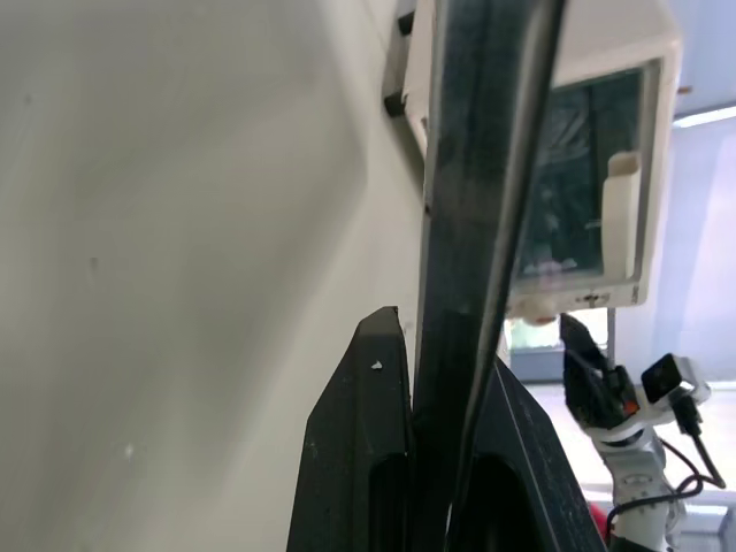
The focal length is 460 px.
Prompt: Find which of point (314, 37) and point (637, 173) lies farther from the camera. Format: JSON
Response: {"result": "point (637, 173)"}

Prompt: Find which of point (608, 191) and point (645, 503) lies farther from the camera. Format: JSON
Response: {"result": "point (645, 503)"}

Prompt: Find which of point (299, 32) and point (362, 85) lies farther from the camera. Format: JSON
Response: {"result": "point (362, 85)"}

Prompt: Give the depth of point (22, 271) relative to the camera. (Unit: mm) Format: JSON
Response: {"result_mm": 100}

Prompt: Tell me how far it is between point (22, 271) and point (608, 191). (Unit: mm) Format: JSON
Response: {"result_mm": 387}

Prompt: How far apart, point to point, are point (637, 173) and point (314, 37) (mm)? Format: JSON
Response: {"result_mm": 265}

